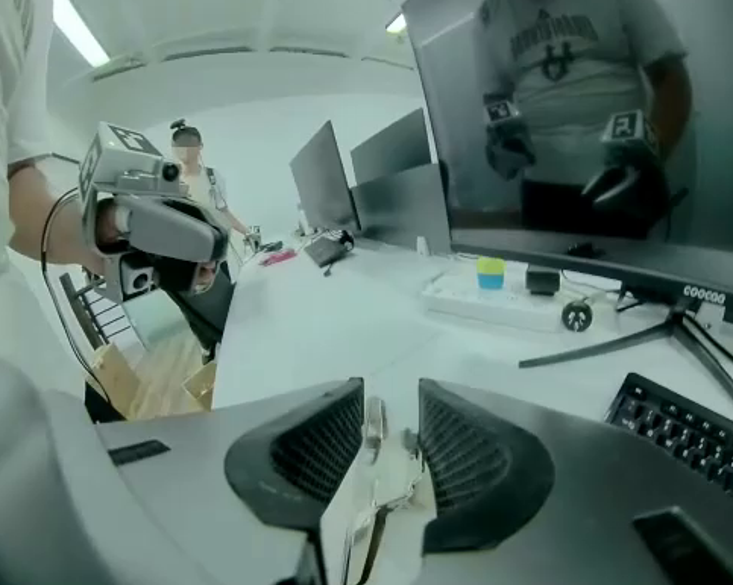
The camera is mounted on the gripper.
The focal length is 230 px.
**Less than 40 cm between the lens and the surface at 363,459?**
yes

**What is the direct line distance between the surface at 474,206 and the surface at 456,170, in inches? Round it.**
about 2 in

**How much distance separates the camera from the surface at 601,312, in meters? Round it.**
about 0.24 m

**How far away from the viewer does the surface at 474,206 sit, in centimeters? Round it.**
about 26 cm

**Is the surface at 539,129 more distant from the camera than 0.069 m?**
yes

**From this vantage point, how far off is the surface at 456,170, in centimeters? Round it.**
about 25 cm

